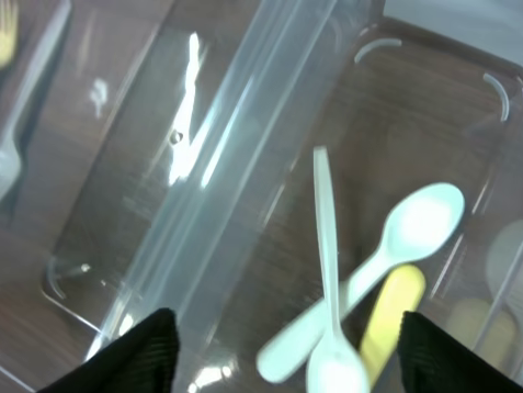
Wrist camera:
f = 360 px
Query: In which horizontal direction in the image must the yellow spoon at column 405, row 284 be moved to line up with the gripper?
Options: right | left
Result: left
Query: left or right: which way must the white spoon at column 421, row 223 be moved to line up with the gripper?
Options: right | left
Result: left
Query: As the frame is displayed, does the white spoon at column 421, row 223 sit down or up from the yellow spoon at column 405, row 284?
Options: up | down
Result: up
